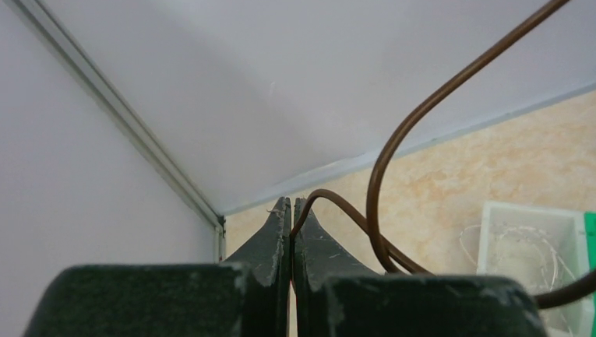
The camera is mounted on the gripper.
1. Estimate the real-world distance between the point at [190, 26] and the point at [308, 147]. Use mm.
roughly 332 mm
2. Give the depth of the point at [276, 166] relative to the camera. Use mm.
Approximately 745 mm.
3. How far are the point at [230, 110] and the point at [307, 156] from each other in mm?
Roughly 201 mm in a straight line.
4. Find the depth of the point at [230, 110]. Use mm.
The depth is 630 mm.
5. Of the two, the point at [308, 147] and the point at [190, 26], which is closest to the camera?
The point at [190, 26] is nearer the lens.
6. I need the actual distance from the point at [276, 166] to the point at [6, 213], not the on-screen one. Use mm.
I'd say 482 mm.
7. In this image, which is closer: the point at [6, 213] or the point at [307, 156]?
It's the point at [6, 213].
